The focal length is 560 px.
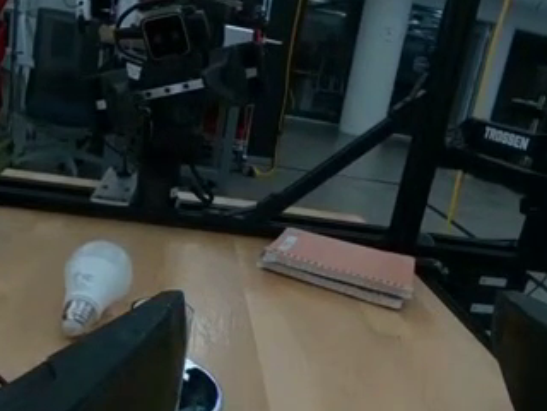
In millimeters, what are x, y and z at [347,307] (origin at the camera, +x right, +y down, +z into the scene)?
(81, 110, 595)

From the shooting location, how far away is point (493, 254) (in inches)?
30.50

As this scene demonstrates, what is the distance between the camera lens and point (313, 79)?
4895 millimetres

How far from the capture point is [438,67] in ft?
2.37

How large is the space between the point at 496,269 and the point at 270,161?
3221mm

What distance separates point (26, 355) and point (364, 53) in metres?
4.86

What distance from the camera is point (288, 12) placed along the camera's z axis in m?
4.48

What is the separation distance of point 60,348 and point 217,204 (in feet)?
1.31

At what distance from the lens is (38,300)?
1.581 feet

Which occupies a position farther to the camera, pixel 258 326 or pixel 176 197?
pixel 176 197

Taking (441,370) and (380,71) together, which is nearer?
(441,370)

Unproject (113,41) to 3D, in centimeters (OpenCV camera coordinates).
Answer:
(-18.1, -18.5, 63.8)

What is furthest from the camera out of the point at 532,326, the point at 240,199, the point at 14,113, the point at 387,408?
the point at 14,113

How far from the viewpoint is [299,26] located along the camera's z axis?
463.4cm

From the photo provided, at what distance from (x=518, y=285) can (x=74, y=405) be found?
821 mm

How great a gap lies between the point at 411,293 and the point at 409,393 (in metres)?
0.17

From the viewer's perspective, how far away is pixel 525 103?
4655 mm

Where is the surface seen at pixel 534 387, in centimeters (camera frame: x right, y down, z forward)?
(4.3, 3.0, 8.9)

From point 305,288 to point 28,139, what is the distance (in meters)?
2.99

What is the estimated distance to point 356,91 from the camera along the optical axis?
4959 mm

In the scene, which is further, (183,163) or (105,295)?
(183,163)

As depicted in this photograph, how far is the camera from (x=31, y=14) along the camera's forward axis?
3342 mm

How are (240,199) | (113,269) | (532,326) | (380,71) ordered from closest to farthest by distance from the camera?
(532,326) → (113,269) → (240,199) → (380,71)
